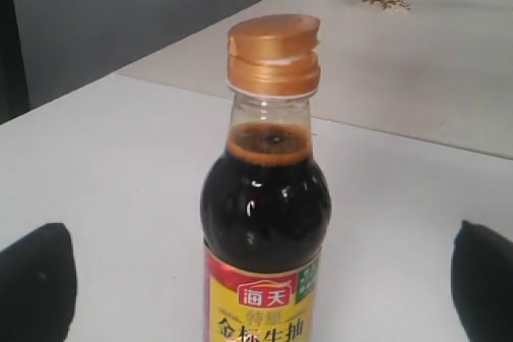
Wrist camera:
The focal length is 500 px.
The gripper's remaining advance to be level with the bottle at 264,201 is 9.4 cm.
